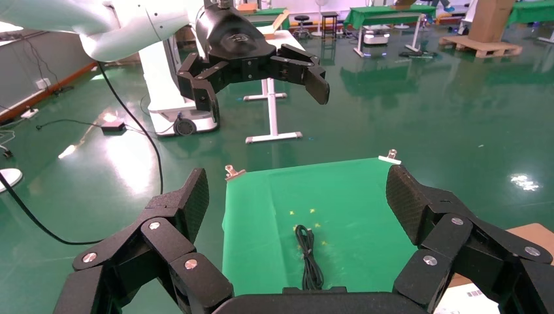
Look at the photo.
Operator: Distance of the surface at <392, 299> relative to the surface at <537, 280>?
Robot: 45 millimeters
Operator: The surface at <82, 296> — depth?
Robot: 73 millimeters
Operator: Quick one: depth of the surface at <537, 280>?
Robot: 77 millimeters
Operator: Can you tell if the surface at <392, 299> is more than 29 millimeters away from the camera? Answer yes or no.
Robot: yes
